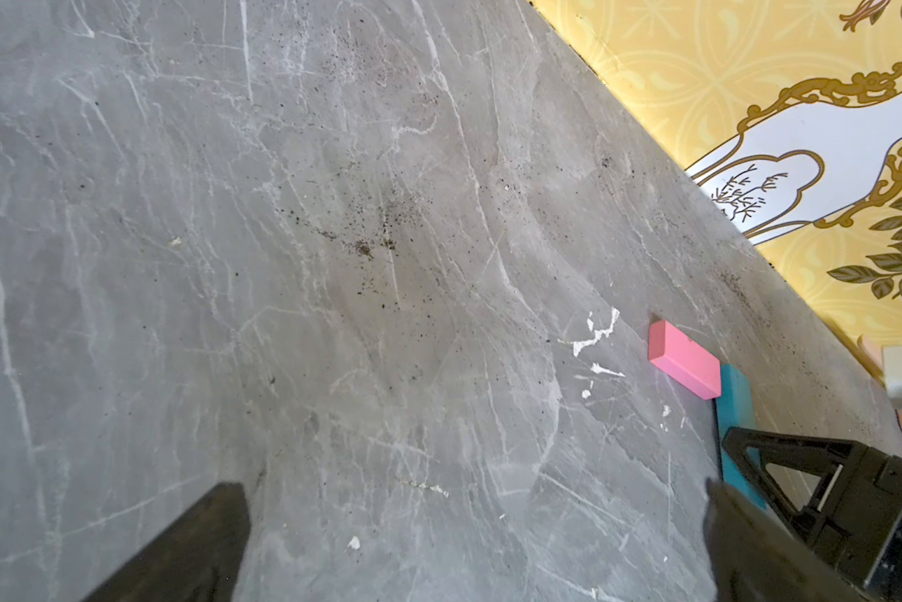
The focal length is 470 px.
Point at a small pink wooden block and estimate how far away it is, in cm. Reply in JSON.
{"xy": [684, 360], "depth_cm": 33.2}
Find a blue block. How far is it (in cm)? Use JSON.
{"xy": [735, 413], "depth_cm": 33.6}
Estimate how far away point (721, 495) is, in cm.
8.9
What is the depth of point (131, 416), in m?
0.169
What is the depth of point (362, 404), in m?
0.214
